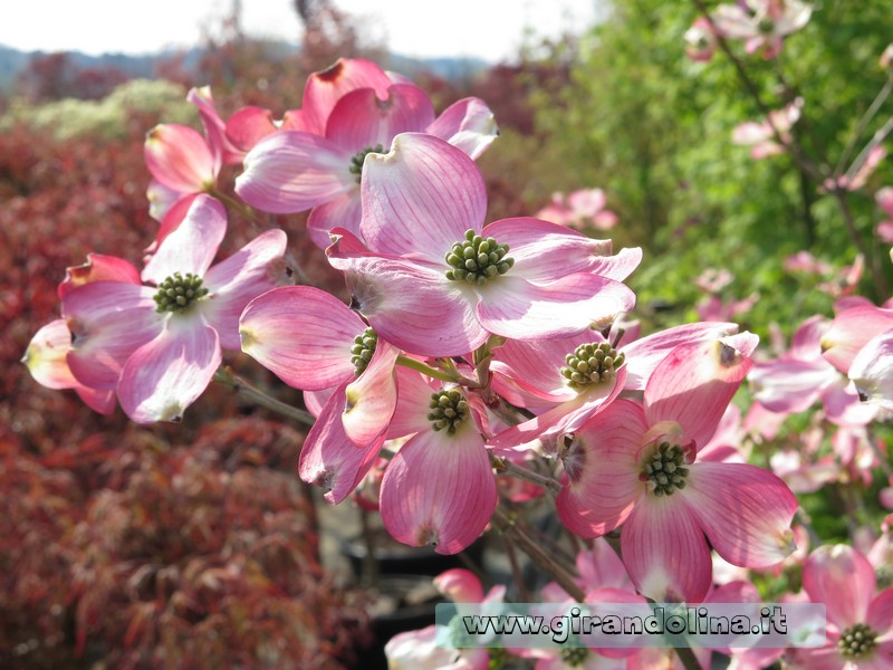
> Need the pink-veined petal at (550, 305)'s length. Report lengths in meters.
The true length of the pink-veined petal at (550, 305), not its pixel size, is 0.045 meters.
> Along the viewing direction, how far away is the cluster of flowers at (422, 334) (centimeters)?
The cluster of flowers at (422, 334) lies at roughly 35.6 centimeters from the camera.
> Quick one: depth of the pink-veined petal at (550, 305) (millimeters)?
The distance from the camera to the pink-veined petal at (550, 305) is 370 millimeters.
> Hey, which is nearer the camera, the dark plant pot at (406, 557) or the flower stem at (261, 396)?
In the comparison between the dark plant pot at (406, 557) and the flower stem at (261, 396), the closer to the camera is the flower stem.
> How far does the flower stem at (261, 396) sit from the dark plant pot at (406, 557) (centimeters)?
The straight-line distance between the dark plant pot at (406, 557) and the flower stem at (261, 396) is 149.3 centimeters.
